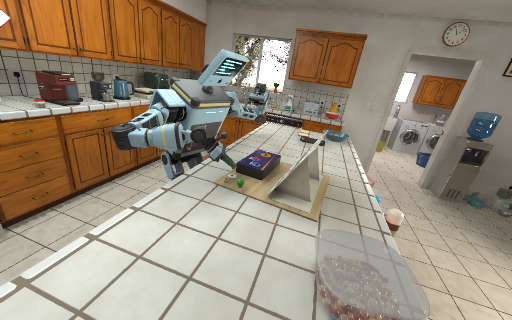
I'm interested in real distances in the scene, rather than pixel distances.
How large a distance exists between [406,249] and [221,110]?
2.277 metres

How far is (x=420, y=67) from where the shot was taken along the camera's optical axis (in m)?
5.522

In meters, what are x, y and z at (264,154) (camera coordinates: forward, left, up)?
(1.246, -0.050, 0.032)

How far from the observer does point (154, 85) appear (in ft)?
9.855

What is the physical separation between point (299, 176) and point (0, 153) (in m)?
2.102

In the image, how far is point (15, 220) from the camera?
1.754 m

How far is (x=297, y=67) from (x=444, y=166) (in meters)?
2.835

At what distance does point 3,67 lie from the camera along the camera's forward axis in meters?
1.840

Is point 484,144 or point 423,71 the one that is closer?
point 484,144

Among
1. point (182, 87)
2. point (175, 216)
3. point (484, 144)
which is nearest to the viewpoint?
point (175, 216)

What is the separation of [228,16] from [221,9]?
175mm

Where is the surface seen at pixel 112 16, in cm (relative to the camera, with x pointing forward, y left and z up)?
(228.1, 155.1, 155.1)

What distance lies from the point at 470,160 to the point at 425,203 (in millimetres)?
925

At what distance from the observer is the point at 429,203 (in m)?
3.175

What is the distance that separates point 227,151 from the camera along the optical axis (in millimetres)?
1393

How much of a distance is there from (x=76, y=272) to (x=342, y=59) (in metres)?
3.615

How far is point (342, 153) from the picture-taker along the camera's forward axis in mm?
1717

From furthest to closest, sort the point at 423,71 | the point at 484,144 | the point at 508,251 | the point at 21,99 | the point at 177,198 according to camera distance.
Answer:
1. the point at 423,71
2. the point at 484,144
3. the point at 508,251
4. the point at 21,99
5. the point at 177,198

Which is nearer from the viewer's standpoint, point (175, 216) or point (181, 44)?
point (175, 216)

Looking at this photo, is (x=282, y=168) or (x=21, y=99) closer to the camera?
(x=282, y=168)

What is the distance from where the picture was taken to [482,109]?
3105 mm

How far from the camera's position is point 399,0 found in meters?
2.597

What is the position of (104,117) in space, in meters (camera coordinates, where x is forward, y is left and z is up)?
(2.175, 1.561, 0.438)
